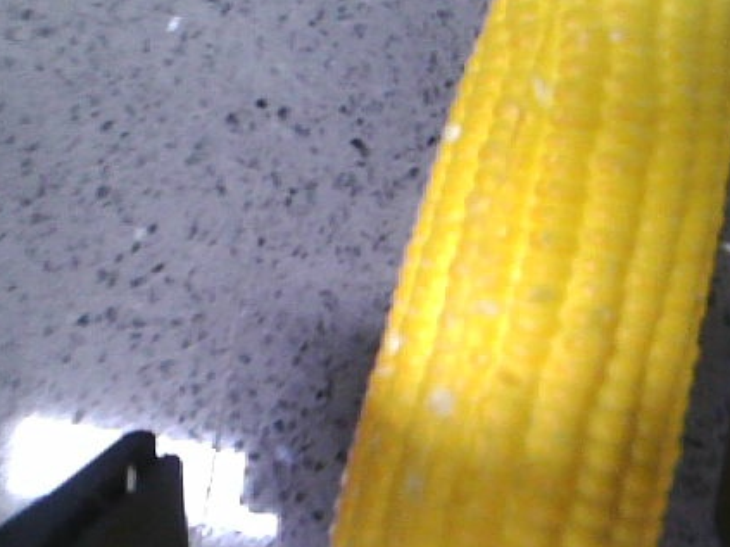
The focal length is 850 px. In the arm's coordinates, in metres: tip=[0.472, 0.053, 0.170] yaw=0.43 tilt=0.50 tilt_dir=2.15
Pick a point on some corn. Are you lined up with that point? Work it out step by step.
Corn: pixel (515, 454)
Where the gripper would land: (456, 478)
Offset right in the picture ≈ 0.009 m
Offset up in the picture ≈ 0.003 m
Picture right, in the arm's axes = (cos(yaw), sin(yaw)) = (cos(0.43), sin(0.43)) = (0.909, 0.417)
Picture up, in the arm's axes = (-sin(yaw), cos(yaw)) = (-0.417, 0.909)
Move = offset right × picture right + offset up × picture up = 0.009 × (0.909, 0.417) + 0.003 × (-0.417, 0.909) = (0.007, 0.006) m
New position = tip + move = (0.472, 0.053) + (0.007, 0.006) = (0.479, 0.059) m
Length of the move = √(0.007² + 0.006²) = 0.009 m
Lined up (within 0.02 m)? 0.009 < 0.02, so yes
